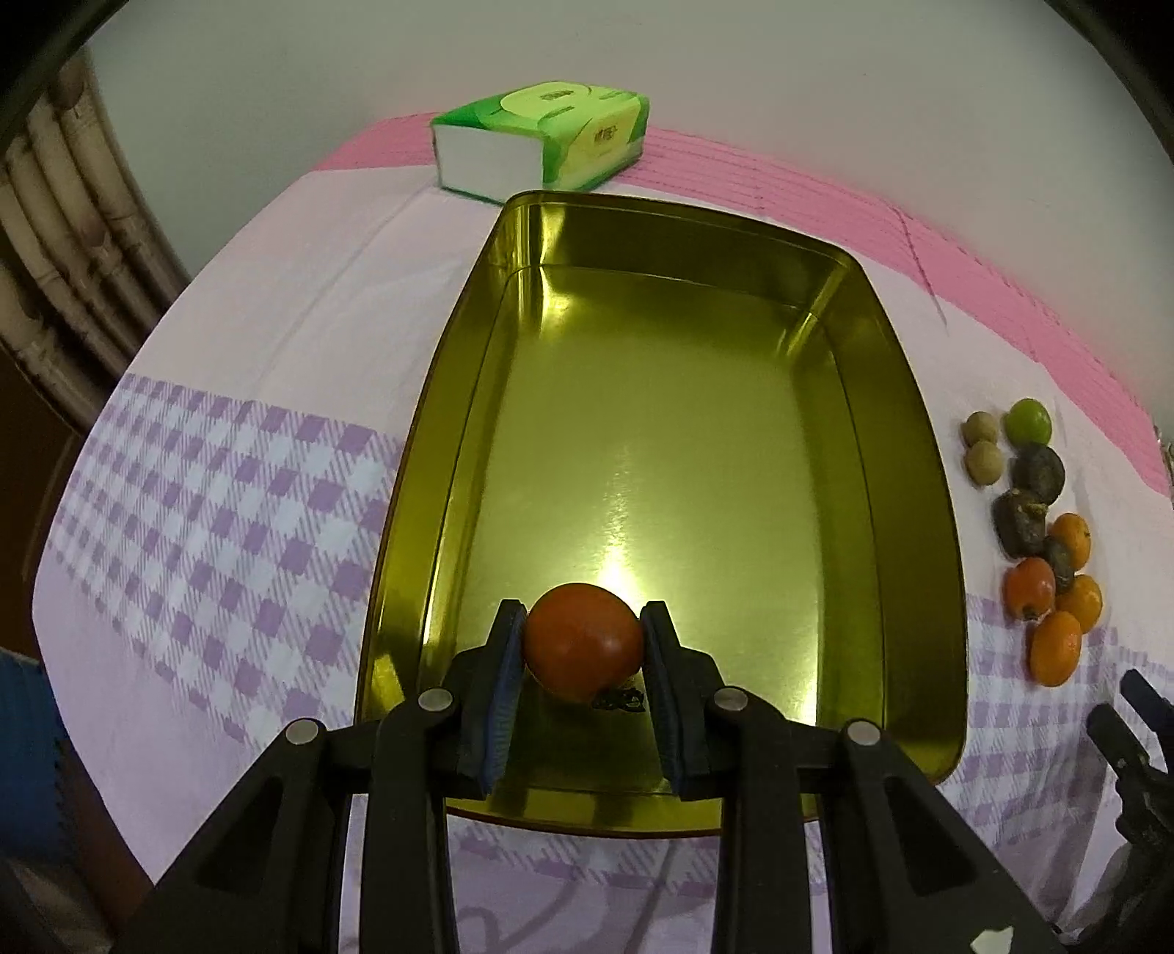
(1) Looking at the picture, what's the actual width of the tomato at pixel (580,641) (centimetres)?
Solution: 3.0 cm
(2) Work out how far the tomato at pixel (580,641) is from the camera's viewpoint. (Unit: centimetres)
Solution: 10.5 cm
